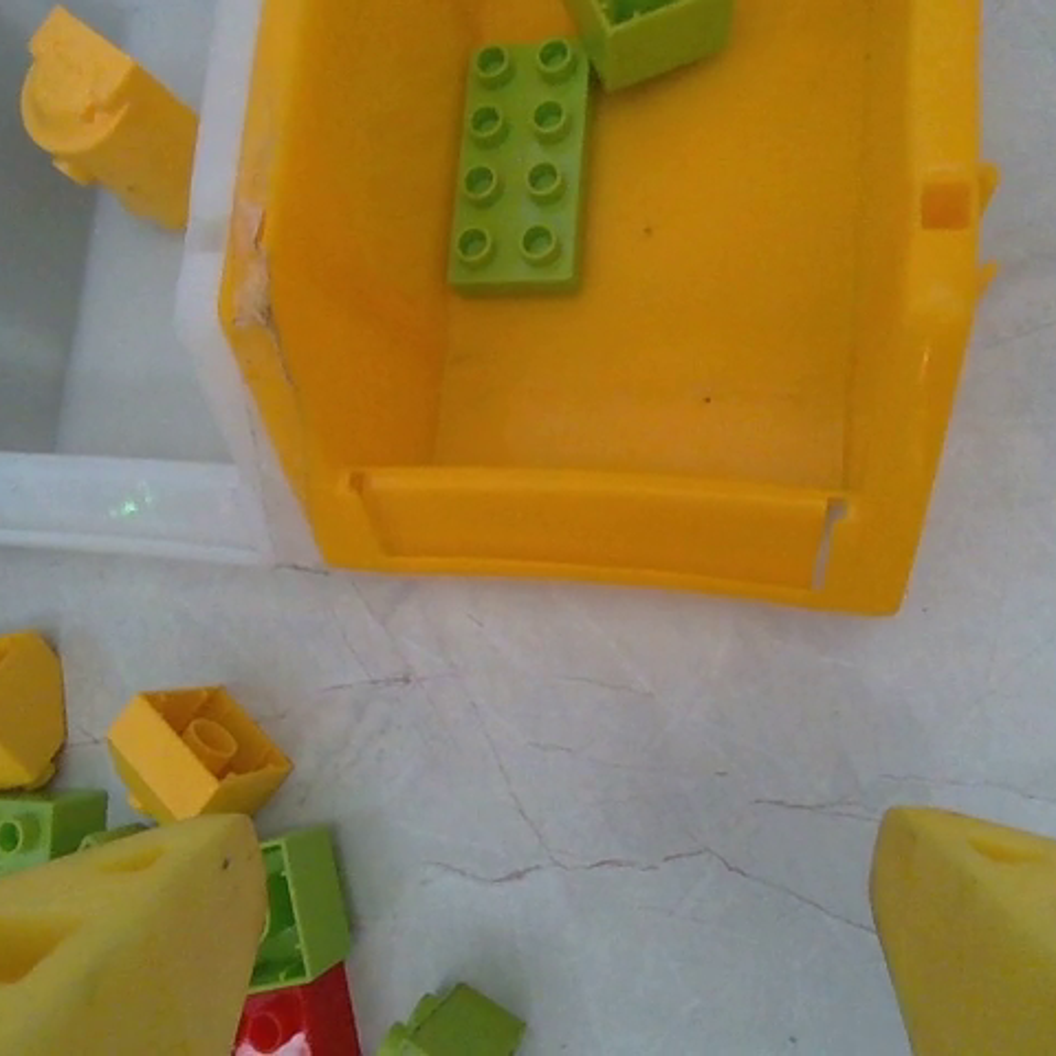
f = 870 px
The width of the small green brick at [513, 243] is 31 millimeters.
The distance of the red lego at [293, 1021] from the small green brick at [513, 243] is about 188 millimeters.
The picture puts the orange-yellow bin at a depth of 202 millimeters.
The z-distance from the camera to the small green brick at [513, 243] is 209 millimeters.
